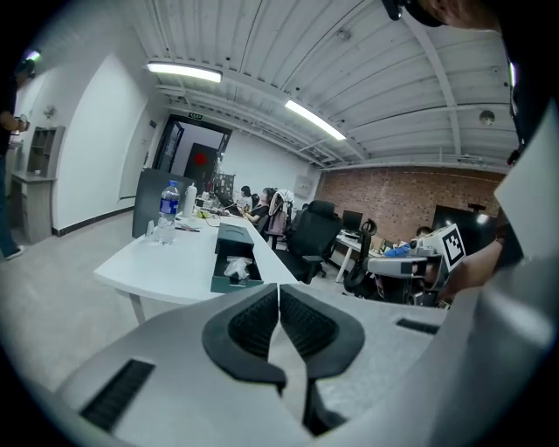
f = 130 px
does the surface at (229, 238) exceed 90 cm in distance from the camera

no

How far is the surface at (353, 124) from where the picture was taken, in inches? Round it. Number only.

77

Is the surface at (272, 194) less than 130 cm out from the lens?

no

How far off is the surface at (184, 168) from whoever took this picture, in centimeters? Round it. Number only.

307

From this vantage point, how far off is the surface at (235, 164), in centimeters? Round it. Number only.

339

